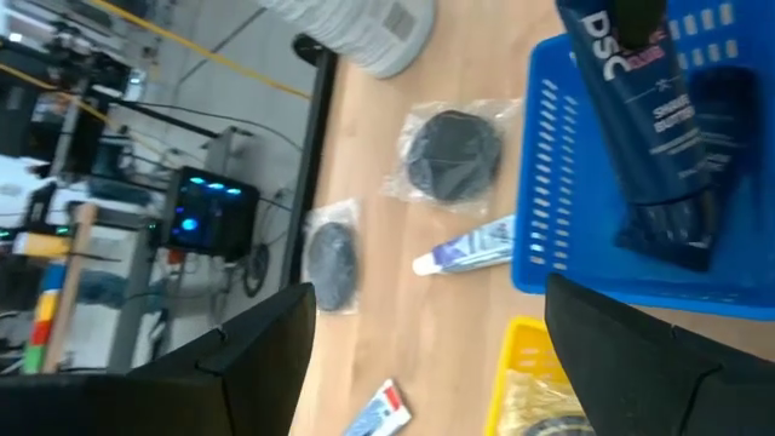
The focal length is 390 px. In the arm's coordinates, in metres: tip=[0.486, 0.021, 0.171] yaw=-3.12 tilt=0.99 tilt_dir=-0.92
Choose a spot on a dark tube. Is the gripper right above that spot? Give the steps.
Dark tube: pixel (655, 115)
Going straight down, the gripper lands at: (608, 337)
Gap right in the image ≈ 0.059 m
Gap up in the image ≈ 0.070 m
Image right, in the arm's axes = (cos(yaw), sin(yaw)) = (cos(-3.12), sin(-3.12)) = (-1.000, -0.022)
Image up, in the arm's axes = (-sin(yaw), cos(yaw)) = (0.022, -1.000)
Move = gap right × image right + gap up × image up = 0.059 × (-1.000, -0.022) + 0.070 × (0.022, -1.000) = (-0.057, -0.071) m
Target = tip + move = (0.486, 0.021) + (-0.057, -0.071) = (0.429, -0.050) m
Distance to move = √((-0.057)² + (-0.071)²) = 0.091 m
Lined up (within 0.02 m)? 0.091 ≥ 0.02, so no
